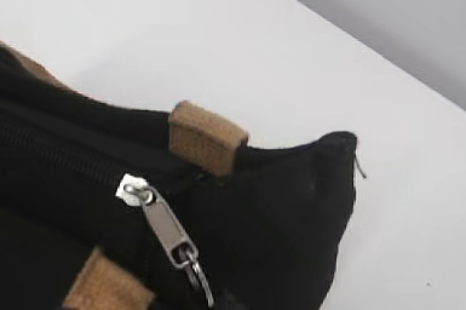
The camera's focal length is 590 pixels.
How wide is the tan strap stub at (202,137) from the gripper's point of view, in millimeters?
22 mm

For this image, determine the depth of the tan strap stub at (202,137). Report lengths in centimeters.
17.4 cm

